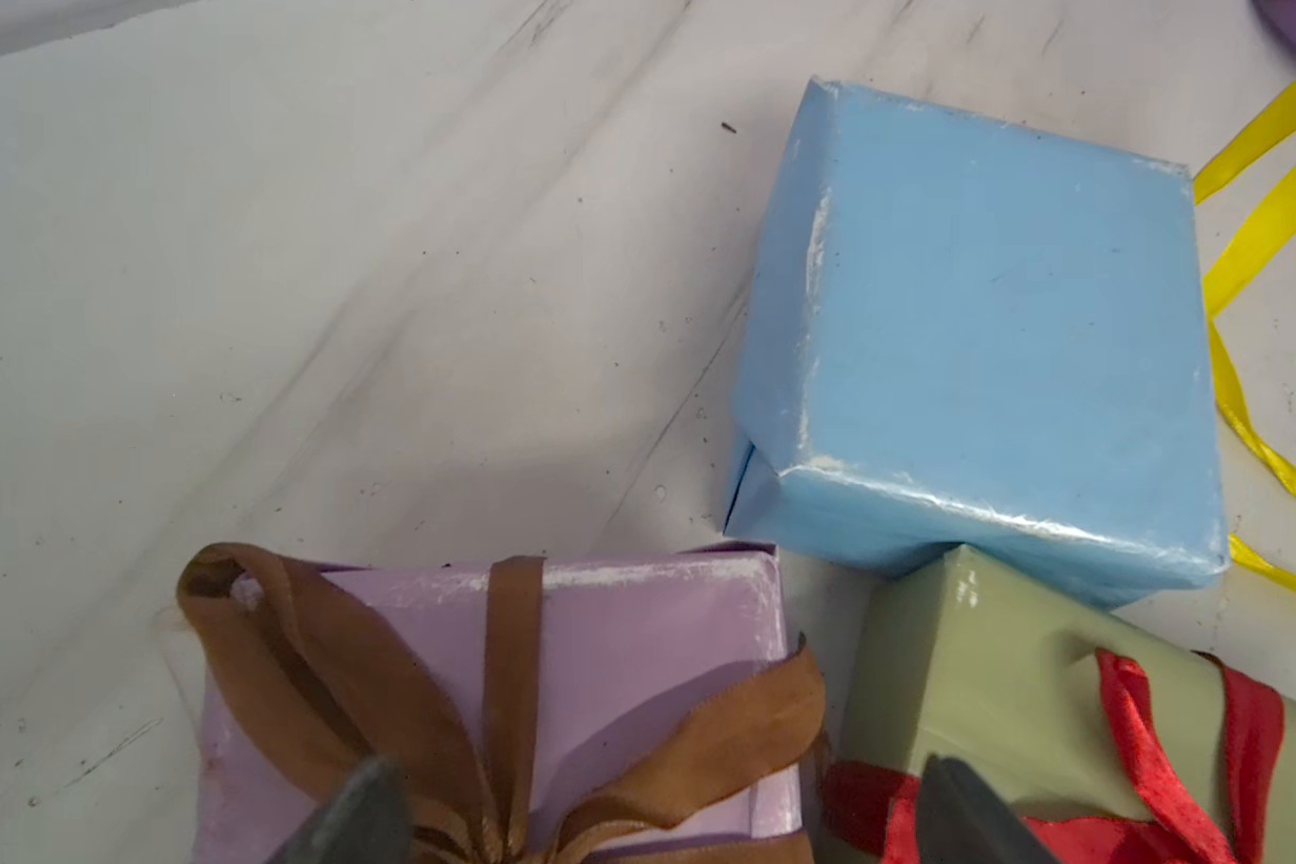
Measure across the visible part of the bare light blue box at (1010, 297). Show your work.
Actual size ≈ 13.0 cm
Edge pixels: (970, 543), (1037, 132)
Apparent size = √((1037 - 970)² + (543 - 132)²) = 416 px
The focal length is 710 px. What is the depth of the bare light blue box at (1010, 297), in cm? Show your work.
Distance from the camera = focal length × actual size / apparent size = 710 × 13.0 / 416 = 22.2 cm
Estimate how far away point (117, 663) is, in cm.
22.8
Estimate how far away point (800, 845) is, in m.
0.162
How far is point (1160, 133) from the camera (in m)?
0.348
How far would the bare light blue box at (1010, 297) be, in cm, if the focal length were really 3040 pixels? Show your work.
Distance from the camera = focal length × actual size / apparent size = 3040 × 13.0 / 416 = 95.0 cm
